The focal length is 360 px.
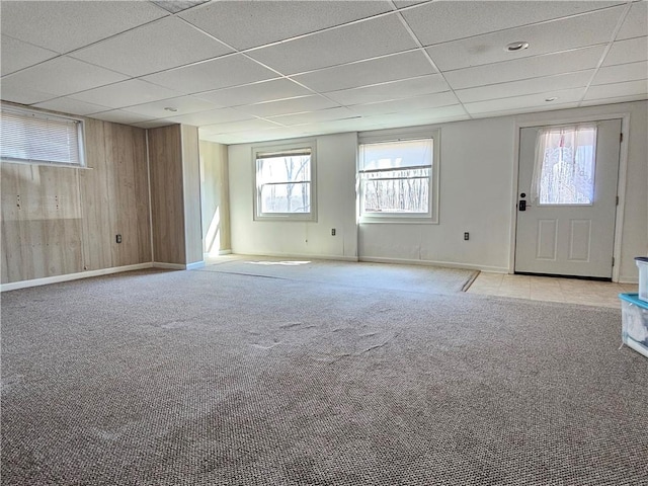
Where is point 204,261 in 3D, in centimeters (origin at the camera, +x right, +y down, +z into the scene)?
(-199, 31, 607)

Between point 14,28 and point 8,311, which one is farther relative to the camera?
point 8,311

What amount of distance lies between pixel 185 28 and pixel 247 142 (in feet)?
15.0

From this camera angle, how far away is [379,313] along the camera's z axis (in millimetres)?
3221

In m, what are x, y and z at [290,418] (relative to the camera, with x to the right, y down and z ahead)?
(-0.15, 0.78, 1.62)

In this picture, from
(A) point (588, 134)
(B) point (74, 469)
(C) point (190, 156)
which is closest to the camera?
(B) point (74, 469)

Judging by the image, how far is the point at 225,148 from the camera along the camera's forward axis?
7.20 m

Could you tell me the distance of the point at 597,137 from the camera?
450 cm

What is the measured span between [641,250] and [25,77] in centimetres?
685

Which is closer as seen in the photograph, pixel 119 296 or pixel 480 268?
pixel 119 296

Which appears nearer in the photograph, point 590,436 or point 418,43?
point 590,436

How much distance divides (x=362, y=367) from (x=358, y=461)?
81cm

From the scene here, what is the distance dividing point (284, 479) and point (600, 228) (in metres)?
5.02

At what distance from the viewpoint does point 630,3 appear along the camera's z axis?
2.14 meters

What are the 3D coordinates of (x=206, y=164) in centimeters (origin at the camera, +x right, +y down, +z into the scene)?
(-220, -146, 681)

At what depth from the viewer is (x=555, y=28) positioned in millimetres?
2453

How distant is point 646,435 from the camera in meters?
1.49

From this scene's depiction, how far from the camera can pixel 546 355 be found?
2283 mm

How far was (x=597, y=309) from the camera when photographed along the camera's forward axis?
3.27 metres

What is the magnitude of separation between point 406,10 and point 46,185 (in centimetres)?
463

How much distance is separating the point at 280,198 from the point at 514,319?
4825mm

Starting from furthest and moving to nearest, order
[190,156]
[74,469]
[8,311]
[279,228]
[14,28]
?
[279,228] > [190,156] > [8,311] > [14,28] > [74,469]

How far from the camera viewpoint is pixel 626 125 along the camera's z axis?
4344 millimetres
